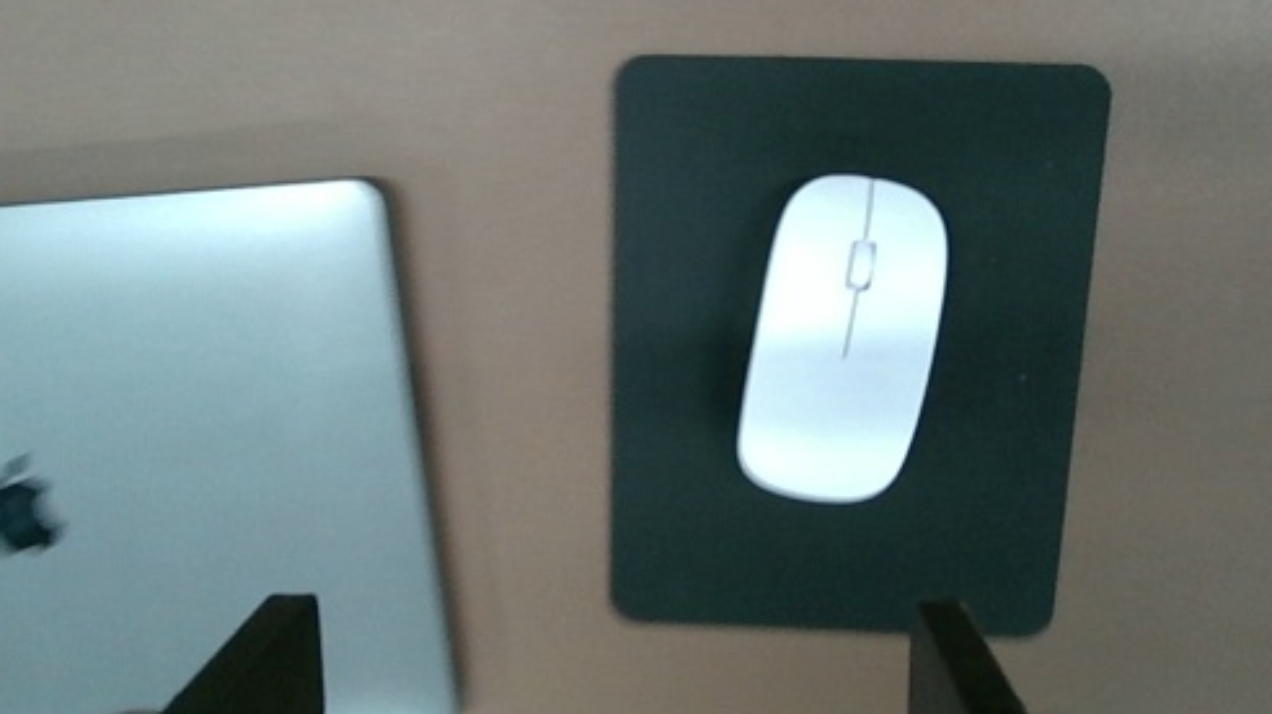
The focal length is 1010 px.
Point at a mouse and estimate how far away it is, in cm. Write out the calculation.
Location: (851, 314)
Opposite edges: (815, 500), (875, 177)
Span in pixels = sqrt((875 - 815)**2 + (500 - 177)**2) = 329 px
Real span ~ 11.1 cm
Distance = focal length * real span / span in pixels = 1010 * 11.1 / 329 = 34.1 cm
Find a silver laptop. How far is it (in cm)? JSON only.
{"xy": [133, 417], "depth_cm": 35.4}
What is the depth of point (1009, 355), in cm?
34.9
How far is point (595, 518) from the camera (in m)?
0.368
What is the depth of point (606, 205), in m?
0.342
